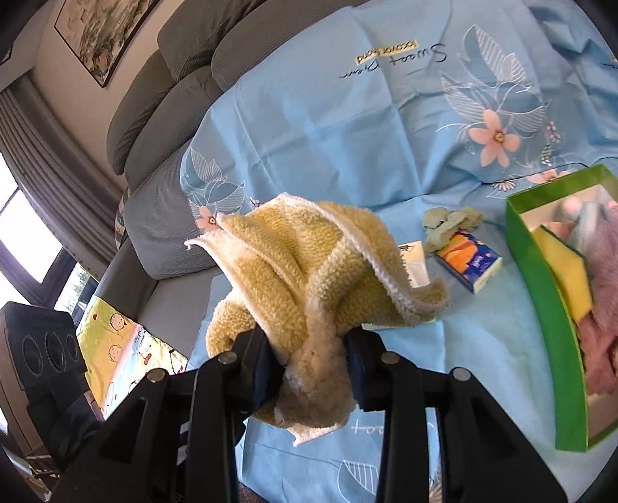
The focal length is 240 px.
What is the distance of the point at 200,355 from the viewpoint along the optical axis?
16.46 inches

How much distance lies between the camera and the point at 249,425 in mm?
273

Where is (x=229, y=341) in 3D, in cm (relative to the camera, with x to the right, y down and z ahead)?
(-3.8, 4.3, 10.5)

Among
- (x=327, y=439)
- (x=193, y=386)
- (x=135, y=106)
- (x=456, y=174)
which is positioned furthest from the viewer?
(x=135, y=106)

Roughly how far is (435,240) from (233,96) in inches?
16.72

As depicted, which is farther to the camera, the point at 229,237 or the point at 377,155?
the point at 377,155

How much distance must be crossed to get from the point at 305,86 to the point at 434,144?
0.710 ft

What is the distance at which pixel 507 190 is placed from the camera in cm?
27.8

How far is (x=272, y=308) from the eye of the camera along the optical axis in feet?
0.306

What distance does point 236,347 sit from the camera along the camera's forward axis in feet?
0.277

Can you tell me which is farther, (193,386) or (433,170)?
(433,170)

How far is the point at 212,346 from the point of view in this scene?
105 mm

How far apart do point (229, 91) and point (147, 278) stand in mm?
851

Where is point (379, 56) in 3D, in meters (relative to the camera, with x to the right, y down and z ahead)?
(0.102, -0.279, 0.252)

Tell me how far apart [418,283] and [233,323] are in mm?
194

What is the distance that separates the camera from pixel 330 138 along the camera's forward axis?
352 mm

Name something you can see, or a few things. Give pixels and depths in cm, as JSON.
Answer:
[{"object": "blue floral sheet", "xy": [308, 112], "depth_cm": 34.0}]

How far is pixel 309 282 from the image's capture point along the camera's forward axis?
0.099 metres
